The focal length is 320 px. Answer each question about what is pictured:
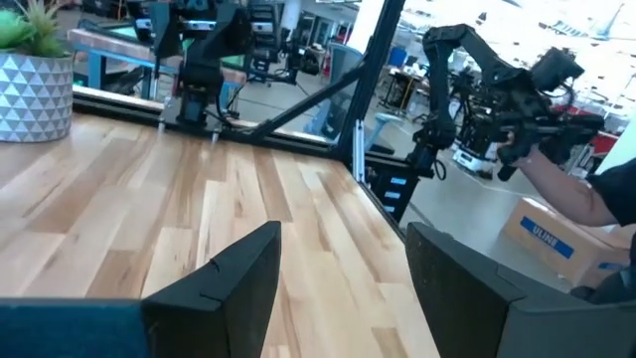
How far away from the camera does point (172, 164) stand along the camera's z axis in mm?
548

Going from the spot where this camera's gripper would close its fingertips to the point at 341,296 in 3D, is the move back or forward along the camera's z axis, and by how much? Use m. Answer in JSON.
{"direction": "forward", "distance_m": 0.265}

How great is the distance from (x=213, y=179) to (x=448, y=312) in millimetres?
510

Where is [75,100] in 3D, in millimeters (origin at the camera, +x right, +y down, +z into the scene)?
(-484, -160, 629)

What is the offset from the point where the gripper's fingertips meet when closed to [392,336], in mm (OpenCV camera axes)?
(66, 146, 232)

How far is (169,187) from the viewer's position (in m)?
0.480

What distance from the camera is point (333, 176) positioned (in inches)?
28.02

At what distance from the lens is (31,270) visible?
288 millimetres

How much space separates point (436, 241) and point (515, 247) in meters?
3.416

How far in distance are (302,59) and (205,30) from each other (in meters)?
1.671

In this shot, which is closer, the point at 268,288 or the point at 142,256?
the point at 268,288

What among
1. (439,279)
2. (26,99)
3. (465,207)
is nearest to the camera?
(439,279)

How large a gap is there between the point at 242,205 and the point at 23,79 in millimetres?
343

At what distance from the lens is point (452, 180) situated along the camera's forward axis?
4.249 metres

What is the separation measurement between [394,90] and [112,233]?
4.042m

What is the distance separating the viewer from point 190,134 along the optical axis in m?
0.688

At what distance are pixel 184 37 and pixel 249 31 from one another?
0.088 m

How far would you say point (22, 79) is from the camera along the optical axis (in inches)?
17.17

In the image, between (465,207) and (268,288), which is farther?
(465,207)

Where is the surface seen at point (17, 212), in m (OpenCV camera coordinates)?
(-0.330, 0.033, 0.347)

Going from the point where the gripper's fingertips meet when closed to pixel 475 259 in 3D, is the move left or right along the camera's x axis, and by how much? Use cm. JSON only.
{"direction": "right", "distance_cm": 2.8}

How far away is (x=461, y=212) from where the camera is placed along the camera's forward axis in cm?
332.6

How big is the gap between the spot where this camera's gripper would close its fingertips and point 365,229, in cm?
43.7

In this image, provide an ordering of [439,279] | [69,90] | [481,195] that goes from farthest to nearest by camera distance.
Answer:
[481,195], [69,90], [439,279]

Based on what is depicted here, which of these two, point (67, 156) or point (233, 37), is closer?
point (233, 37)

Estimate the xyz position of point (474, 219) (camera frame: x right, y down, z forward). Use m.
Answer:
(1.571, 0.379, 3.266)

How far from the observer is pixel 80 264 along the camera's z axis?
310 millimetres
